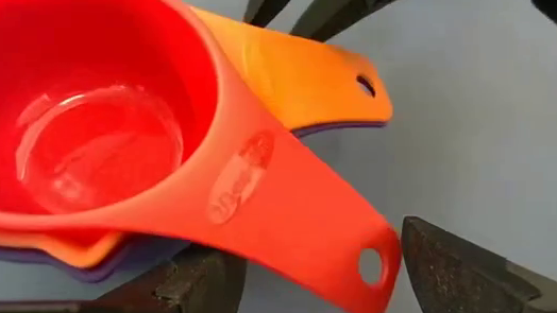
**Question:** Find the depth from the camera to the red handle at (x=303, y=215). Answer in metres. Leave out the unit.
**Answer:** 0.08

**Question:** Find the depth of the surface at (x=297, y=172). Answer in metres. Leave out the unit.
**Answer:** 0.08

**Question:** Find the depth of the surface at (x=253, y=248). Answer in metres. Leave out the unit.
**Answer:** 0.07

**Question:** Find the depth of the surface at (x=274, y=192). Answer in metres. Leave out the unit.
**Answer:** 0.08

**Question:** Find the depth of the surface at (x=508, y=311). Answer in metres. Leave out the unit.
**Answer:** 0.06

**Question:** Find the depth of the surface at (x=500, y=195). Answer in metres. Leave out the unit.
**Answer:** 0.17

